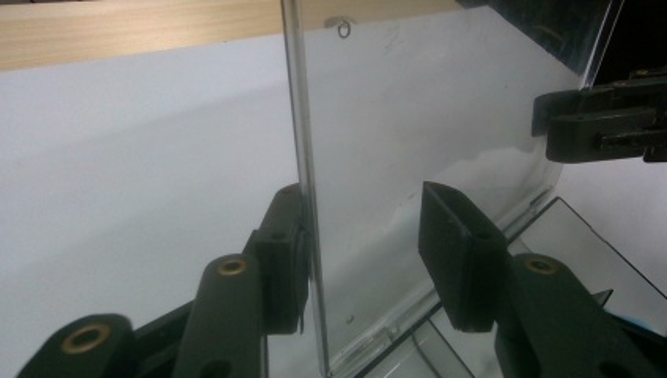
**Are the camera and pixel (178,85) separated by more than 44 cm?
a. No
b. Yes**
a

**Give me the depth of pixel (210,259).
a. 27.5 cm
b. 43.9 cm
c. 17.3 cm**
c

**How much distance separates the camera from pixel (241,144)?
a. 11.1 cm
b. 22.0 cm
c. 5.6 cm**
b

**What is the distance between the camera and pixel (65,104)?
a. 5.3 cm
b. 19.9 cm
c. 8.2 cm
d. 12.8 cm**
b

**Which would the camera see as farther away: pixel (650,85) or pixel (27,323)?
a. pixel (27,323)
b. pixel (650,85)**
b

